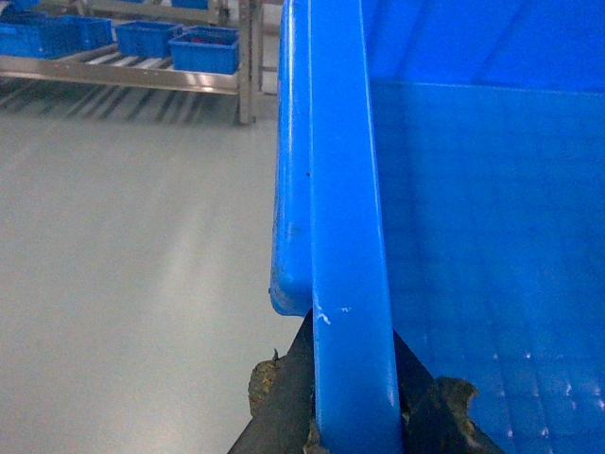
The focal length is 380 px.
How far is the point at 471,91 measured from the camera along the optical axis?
0.307 metres

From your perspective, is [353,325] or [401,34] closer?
[353,325]

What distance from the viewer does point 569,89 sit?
1.031 ft

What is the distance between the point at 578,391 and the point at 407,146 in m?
0.192

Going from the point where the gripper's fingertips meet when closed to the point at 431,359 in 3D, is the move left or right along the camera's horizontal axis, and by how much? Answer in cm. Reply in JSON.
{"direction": "right", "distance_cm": 5.7}

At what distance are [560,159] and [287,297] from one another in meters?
0.295

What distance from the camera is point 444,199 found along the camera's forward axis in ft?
0.885

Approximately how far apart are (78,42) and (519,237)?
248.5cm

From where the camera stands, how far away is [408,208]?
0.264 m

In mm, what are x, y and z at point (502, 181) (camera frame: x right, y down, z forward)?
(140, -39, 280)

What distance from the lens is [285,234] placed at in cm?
8.5

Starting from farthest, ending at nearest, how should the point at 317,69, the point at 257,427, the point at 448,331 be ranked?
the point at 448,331 → the point at 317,69 → the point at 257,427

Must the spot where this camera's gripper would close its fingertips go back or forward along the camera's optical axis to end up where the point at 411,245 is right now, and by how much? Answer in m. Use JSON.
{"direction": "forward", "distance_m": 0.154}

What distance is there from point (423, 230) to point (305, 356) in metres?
0.203

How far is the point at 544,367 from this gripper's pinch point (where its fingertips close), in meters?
0.199

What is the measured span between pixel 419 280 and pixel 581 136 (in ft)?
0.622

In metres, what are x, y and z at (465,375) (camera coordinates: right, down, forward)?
(0.090, 0.083, 0.223)

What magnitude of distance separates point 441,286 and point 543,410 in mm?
91

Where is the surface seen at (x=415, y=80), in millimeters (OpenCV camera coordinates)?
(83, -123, 303)

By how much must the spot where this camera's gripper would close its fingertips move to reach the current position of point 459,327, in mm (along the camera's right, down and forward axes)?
(83, 35, 135)

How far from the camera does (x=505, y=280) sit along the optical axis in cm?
25.1

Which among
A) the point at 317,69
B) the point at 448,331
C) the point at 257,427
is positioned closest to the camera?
the point at 257,427

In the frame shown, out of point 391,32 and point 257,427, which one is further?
point 391,32

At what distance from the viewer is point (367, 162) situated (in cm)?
8.4

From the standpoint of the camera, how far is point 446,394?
67 mm

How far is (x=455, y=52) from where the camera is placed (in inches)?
10.87
